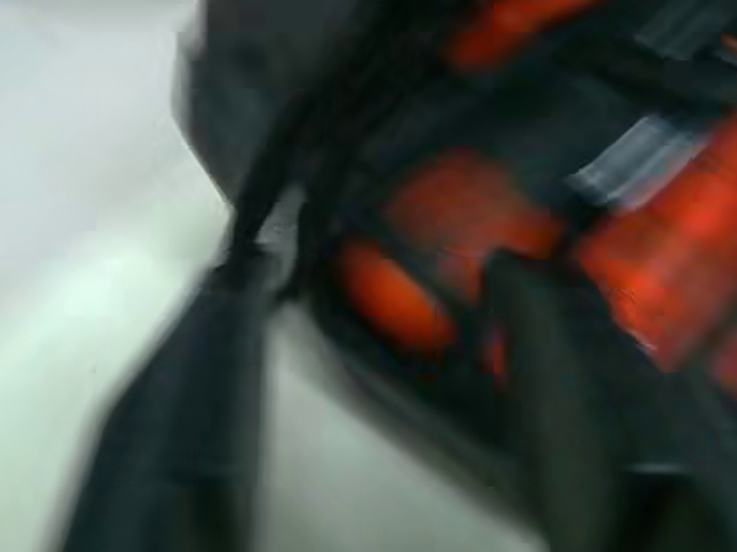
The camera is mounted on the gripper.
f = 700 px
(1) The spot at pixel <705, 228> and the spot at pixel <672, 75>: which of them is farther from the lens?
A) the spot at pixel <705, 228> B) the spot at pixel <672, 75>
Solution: B) the spot at pixel <672, 75>
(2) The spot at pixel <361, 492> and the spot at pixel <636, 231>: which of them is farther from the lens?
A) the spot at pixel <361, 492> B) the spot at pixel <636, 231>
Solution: B) the spot at pixel <636, 231>
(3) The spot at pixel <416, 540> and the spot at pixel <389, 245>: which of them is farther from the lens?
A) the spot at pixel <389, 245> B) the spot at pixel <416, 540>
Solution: A) the spot at pixel <389, 245>
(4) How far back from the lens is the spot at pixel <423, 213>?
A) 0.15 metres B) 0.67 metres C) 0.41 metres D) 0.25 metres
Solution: A) 0.15 metres
